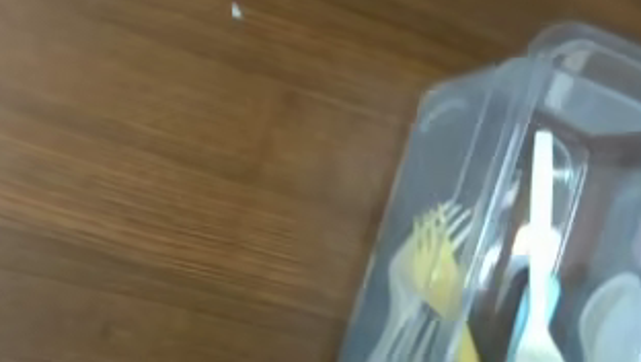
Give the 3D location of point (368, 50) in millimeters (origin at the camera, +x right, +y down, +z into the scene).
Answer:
(23, -66, 348)

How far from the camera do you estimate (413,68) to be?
35.8cm

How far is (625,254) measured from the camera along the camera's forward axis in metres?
0.412

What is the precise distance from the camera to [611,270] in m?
0.408

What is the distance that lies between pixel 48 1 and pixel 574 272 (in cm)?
31.6

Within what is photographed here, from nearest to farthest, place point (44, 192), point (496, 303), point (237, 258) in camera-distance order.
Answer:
point (44, 192)
point (237, 258)
point (496, 303)

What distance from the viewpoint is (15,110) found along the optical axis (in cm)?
28.5

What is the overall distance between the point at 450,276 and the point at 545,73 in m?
0.117

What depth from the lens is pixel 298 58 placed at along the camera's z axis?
1.096 feet

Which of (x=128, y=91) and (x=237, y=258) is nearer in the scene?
(x=128, y=91)

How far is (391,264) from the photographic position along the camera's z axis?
356mm

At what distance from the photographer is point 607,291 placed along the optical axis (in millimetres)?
404

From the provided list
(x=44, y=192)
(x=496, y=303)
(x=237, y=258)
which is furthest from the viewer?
(x=496, y=303)

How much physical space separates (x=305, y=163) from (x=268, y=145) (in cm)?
2.1

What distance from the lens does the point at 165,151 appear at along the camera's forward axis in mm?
310

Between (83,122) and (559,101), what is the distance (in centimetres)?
23.4

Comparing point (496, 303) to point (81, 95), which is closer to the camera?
point (81, 95)

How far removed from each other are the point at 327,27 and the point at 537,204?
0.154m

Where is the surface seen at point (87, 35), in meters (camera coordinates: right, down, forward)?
(-0.107, -0.067, 0.296)

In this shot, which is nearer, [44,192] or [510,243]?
[44,192]

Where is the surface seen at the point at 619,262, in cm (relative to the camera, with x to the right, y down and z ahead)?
(17.1, 4.7, 41.0)

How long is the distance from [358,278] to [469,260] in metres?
0.065

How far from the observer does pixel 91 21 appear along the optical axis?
29.6cm
